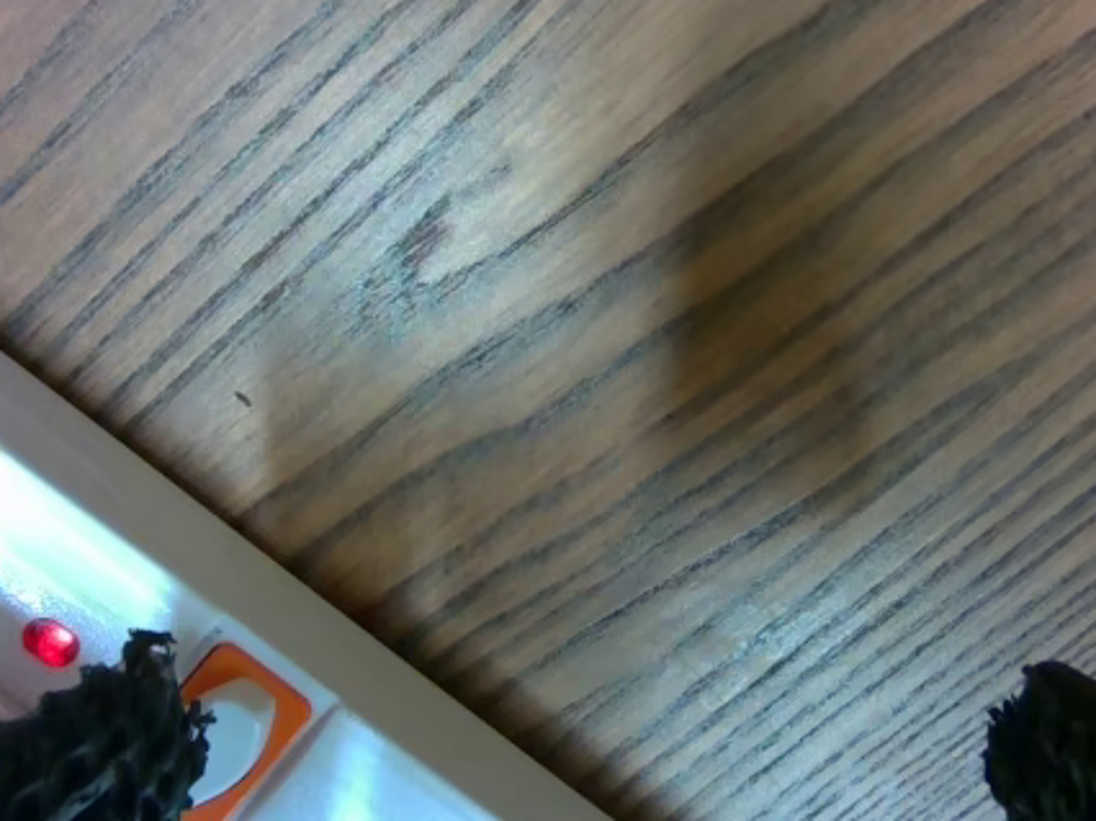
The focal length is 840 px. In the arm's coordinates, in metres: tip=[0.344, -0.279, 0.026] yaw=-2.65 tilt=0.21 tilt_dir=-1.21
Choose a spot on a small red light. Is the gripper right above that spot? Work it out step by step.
Small red light: pixel (50, 642)
Spot straight below the gripper: (606, 581)
Offset right in the picture ~ -0.067 m
Offset up in the picture ~ 0.003 m
Picture right, in the arm's axes = (cos(yaw), sin(yaw)) = (cos(-2.65), sin(-2.65)) = (-0.882, -0.472)
Picture up, in the arm's axes = (-sin(yaw), cos(yaw)) = (0.472, -0.882)
Move = offset right * picture right + offset up * picture up = -0.067 * (-0.882, -0.472) + 0.003 * (0.472, -0.882) = (0.061, 0.029) m
Target = tip + move = (0.344, -0.279) + (0.061, 0.029) = (0.405, -0.250) m
Distance to move = sqrt(0.061**2 + 0.029**2) = 0.068 m
Lined up (within 0.02 m)? 0.068 >= 0.02, so no
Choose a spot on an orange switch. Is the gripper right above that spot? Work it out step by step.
Orange switch: pixel (268, 709)
Spot straight below the gripper: (606, 581)
Offset right in the picture ~ -0.043 m
Offset up in the picture ~ -0.009 m
Picture right, in the arm's axes = (cos(yaw), sin(yaw)) = (cos(-2.65), sin(-2.65)) = (-0.882, -0.472)
Picture up, in the arm's axes = (-sin(yaw), cos(yaw)) = (0.472, -0.882)
Move = offset right * picture right + offset up * picture up = -0.043 * (-0.882, -0.472) + (-0.009) * (0.472, -0.882) = (0.034, 0.028) m
Target = tip + move = (0.344, -0.279) + (0.034, 0.028) = (0.378, -0.251) m
Distance to move = sqrt(0.034**2 + 0.028**2) = 0.044 m
Lined up (within 0.02 m)? 0.044 >= 0.02, so no
